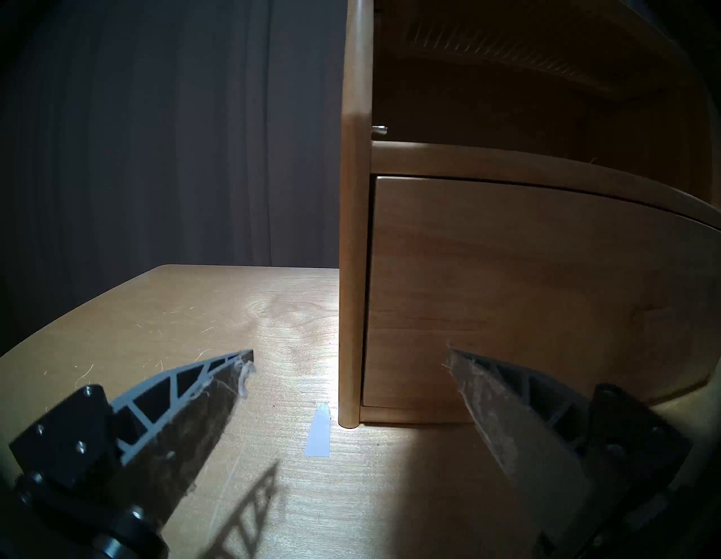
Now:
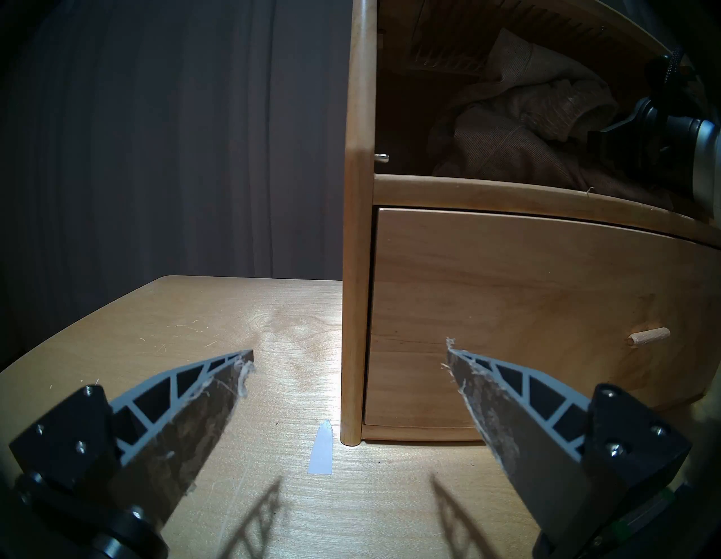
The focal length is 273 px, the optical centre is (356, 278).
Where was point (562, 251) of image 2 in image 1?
[565, 223]
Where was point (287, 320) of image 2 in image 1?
[285, 306]
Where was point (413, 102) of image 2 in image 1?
[412, 84]
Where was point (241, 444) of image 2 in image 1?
[236, 426]
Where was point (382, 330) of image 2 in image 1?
[380, 305]
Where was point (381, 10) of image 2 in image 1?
out of view
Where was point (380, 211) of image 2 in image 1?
[378, 180]
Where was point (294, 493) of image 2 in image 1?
[290, 476]
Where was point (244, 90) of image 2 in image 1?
[241, 78]
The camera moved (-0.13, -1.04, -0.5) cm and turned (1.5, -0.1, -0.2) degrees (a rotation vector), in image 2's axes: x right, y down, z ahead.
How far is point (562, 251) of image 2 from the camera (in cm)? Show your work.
Match in image 1: (565, 223)
Lens distortion: too large to triangulate
Depth by eye: about 13.7 cm
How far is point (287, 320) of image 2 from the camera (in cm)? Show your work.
Match in image 1: (285, 306)
Lens distortion: small
Without the rotation = (285, 306) rotated by (-1.5, 0.1, 0.2) degrees = (285, 313)
Shift in y = 313 - 320 = -7 px, too small to triangulate
Depth by eye: about 36.6 cm
